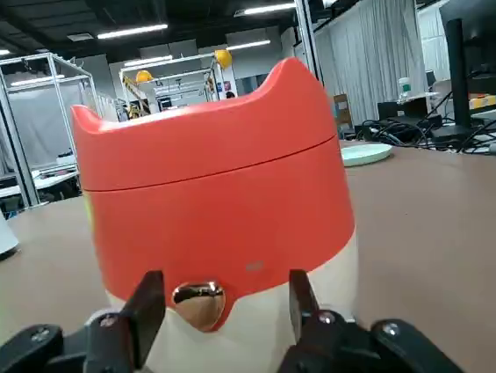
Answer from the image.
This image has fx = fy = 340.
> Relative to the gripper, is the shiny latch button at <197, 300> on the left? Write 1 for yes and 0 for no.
1
